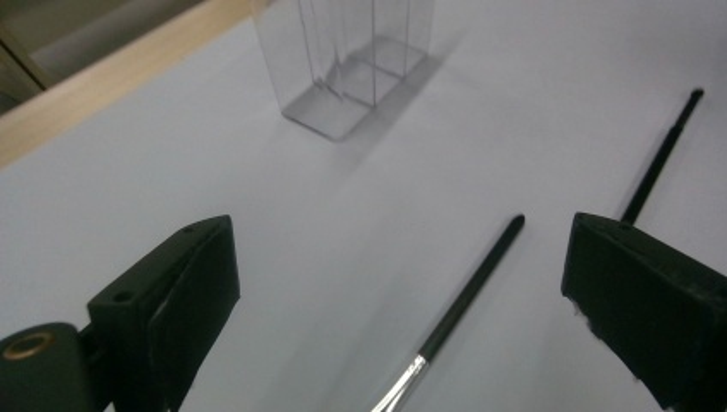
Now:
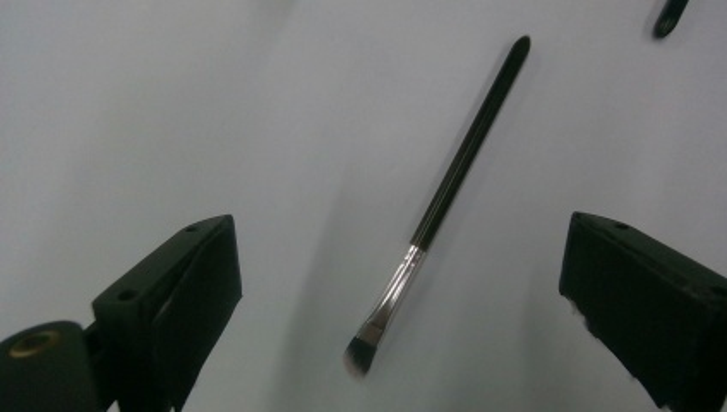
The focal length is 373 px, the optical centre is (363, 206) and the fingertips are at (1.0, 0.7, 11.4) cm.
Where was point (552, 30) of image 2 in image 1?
[542, 213]
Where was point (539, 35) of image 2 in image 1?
[532, 215]
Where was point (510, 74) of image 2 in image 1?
[508, 239]
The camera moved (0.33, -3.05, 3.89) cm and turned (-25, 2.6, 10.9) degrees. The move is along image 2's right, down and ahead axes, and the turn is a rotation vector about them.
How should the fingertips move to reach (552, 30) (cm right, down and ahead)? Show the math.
In image 1: (542, 213)
Lens distortion: small
Without the rotation = (542, 213) rotated by (25, -2.6, -10.9) degrees = (522, 6)
Parallax in x = 522 − 552 = -30 px
Pixels from centre = 522 − 363 = 159 px
Depth = (focal length × move right − pixels from centre × move ahead) ÷ parallax = (373 × 0.33 − 159 × 3.89) ÷ (-30) = (123.09 − 618.51) ÷ (-30) = -495.42 ÷ (-30) = 16.5 cm
Right of the camera = (x − centre x) × depth ÷ focal length = (552 − 363) × 16.5 ÷ 373 = 8.4 cm
Down from the camera = (y − centre y) × depth ÷ focal length = (30 − 206) × 16.5 ÷ 373 = -7.8 cm
Offset = (right, down, depth) − fingertips = (8.4, -7.8, 16.5) − (1.0, 0.7, 11.4) = (7.4, -8.5, 5.1) cm
Would closing now pinch that exact spot? no
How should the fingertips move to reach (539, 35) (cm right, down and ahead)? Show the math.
In image 1: (532, 215)
Lens distortion: small
Without the rotation = (532, 215) rotated by (25, -2.6, -10.9) degrees = (511, 10)
Parallax in x = 511 − 539 = -28 px
Pixels from centre = 511 − 363 = 148 px
Depth = (focal length × move right − pixels from centre × move ahead) ÷ parallax = (373 × 0.33 − 148 × 3.89) ÷ (-28) = (123.09 − 575.72) ÷ (-28) = -452.63 ÷ (-28) = 16.2 cm
Right of the camera = (x − centre x) × depth ÷ focal length = (539 − 363) × 16.2 ÷ 373 = 7.6 cm
Down from the camera = (y − centre y) × depth ÷ focal length = (35 − 206) × 16.2 ÷ 373 = -7.4 cm
Offset = (right, down, depth) − fingertips = (7.6, -7.4, 16.2) − (1.0, 0.7, 11.4) = (6.6, -8.1, 4.8) cm
Would closing now pinch that exact spot? no
